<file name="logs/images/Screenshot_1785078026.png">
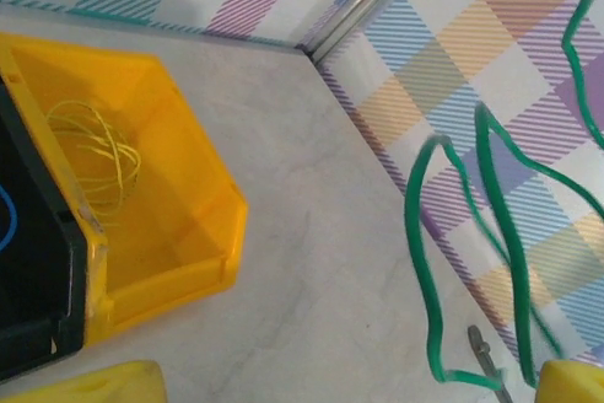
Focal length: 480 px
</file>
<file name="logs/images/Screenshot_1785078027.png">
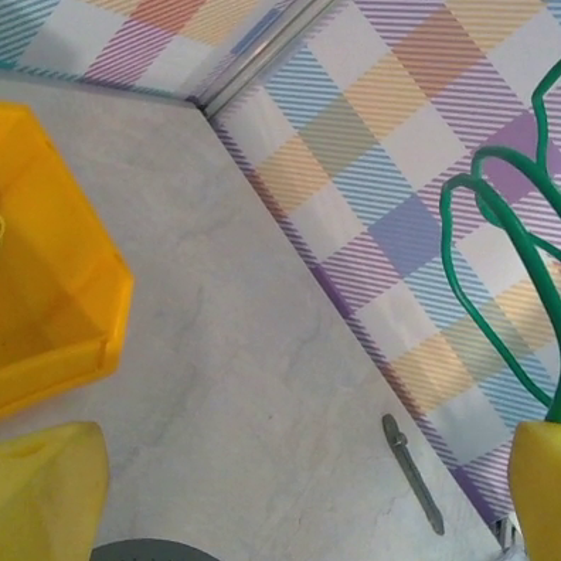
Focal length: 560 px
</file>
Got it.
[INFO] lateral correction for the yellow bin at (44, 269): left
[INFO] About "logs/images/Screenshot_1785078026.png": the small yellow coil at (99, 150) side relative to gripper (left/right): left
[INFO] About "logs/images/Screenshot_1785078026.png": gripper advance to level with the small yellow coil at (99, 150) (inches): 9.7
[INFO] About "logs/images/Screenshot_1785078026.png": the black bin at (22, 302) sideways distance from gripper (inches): 7.0 to the left
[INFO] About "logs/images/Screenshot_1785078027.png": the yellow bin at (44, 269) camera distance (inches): 14.2
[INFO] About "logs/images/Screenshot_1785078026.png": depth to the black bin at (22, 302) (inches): 10.3
